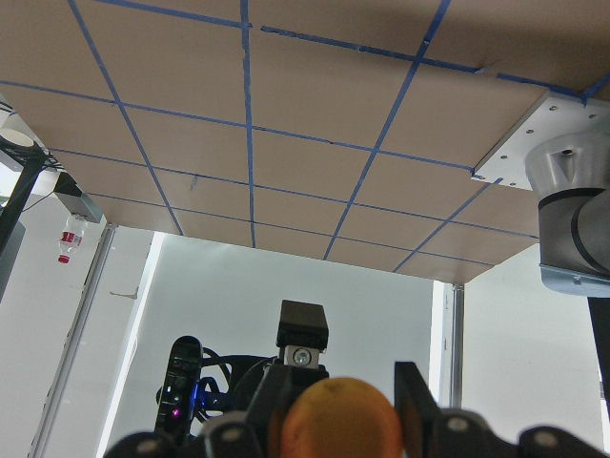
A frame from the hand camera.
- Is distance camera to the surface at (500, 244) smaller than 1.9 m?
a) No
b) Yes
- b)
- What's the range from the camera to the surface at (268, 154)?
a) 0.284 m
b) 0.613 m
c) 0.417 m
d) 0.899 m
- d)
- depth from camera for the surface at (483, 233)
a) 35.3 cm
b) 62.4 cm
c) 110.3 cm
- c)
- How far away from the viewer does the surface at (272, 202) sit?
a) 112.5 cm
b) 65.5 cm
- a)
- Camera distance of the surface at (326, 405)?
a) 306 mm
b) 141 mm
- b)
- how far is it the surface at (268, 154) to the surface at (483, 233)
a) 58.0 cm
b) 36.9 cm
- a)
